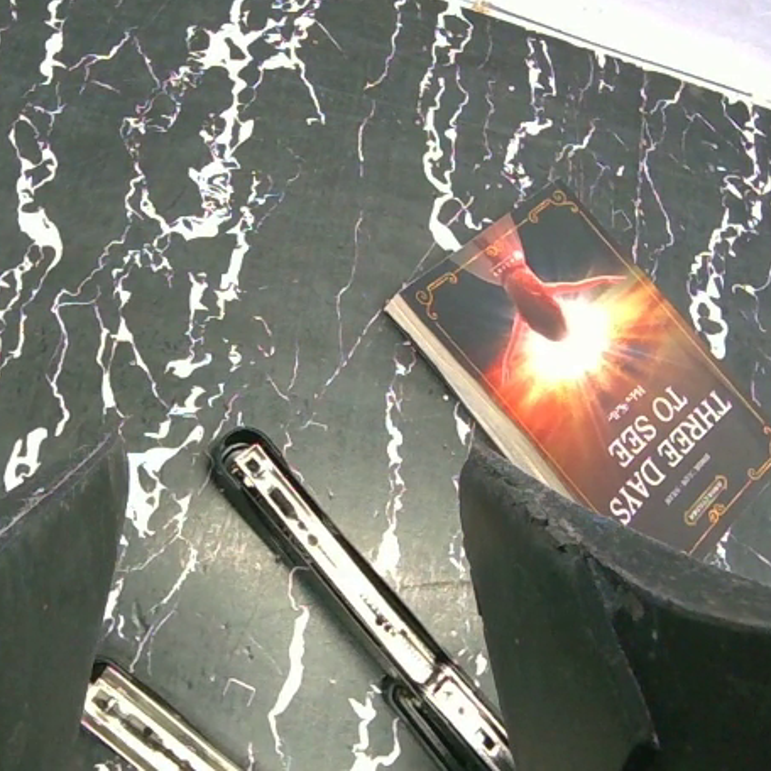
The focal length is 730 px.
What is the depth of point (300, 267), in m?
0.395
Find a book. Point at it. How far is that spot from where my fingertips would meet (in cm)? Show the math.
Where the fingertips would meet: at (287, 459), depth ≈ 14.9 cm
Book: at (568, 355), depth ≈ 39.8 cm
Ahead = object depth - fingertip depth = 39.8 - 14.9 = 24.9 cm
Right of the fingertips ≈ 14.9 cm
Down from the fingertips ≈ -2.7 cm
Straight-line distance = √(ahead² + right² + down²) = √(24.9² + 14.9² + (-2.7)²) = 29.1 cm
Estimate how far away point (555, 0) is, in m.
0.481
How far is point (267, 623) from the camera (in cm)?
33.9
